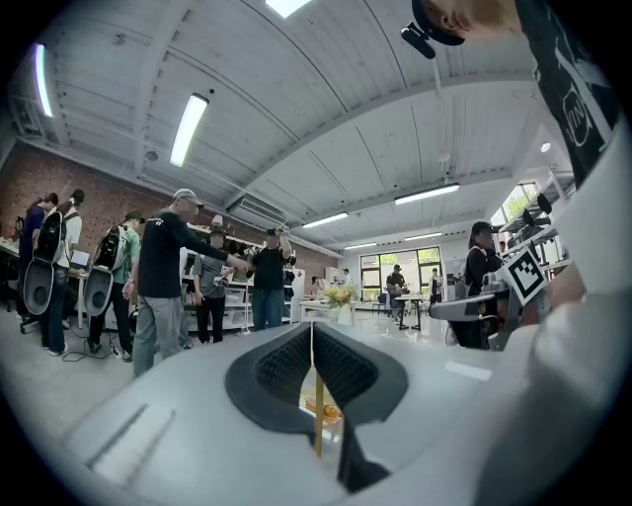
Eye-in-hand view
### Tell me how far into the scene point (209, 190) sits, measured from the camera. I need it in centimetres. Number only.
277

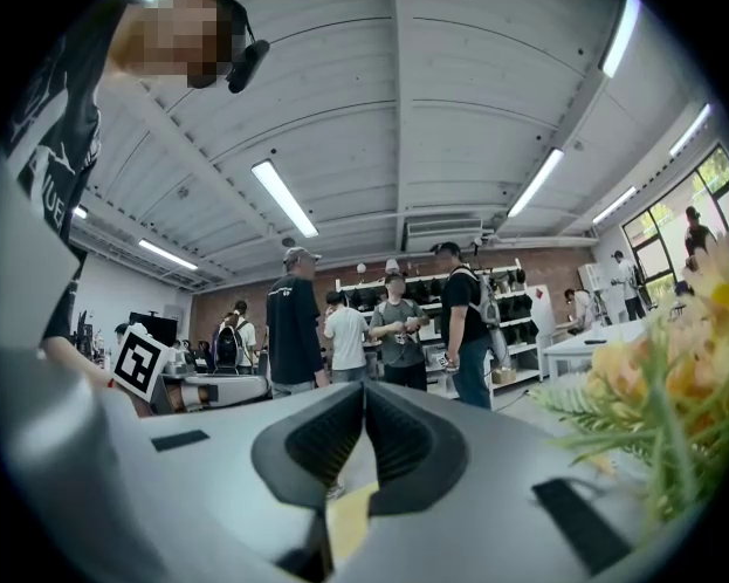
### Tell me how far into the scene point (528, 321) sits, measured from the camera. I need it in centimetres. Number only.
211

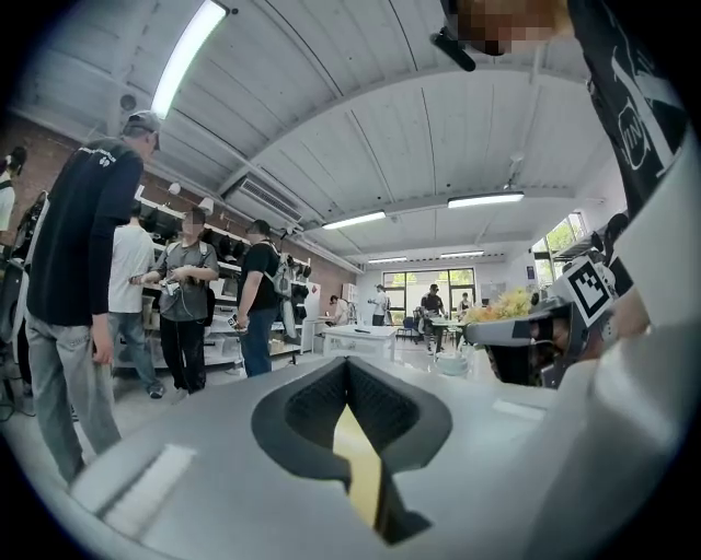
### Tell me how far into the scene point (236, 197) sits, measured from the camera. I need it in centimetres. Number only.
224

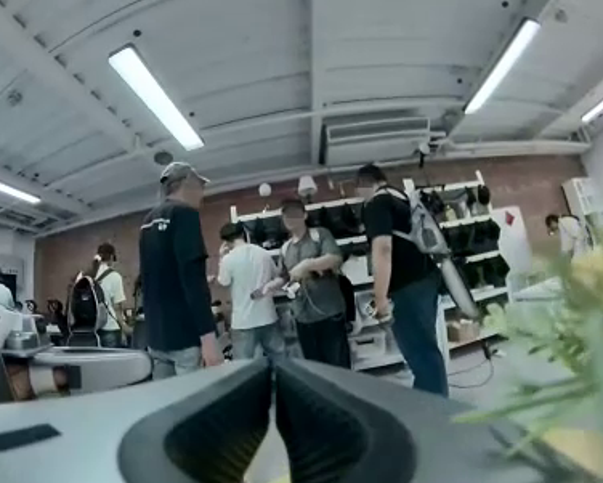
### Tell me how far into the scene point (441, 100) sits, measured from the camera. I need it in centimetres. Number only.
241

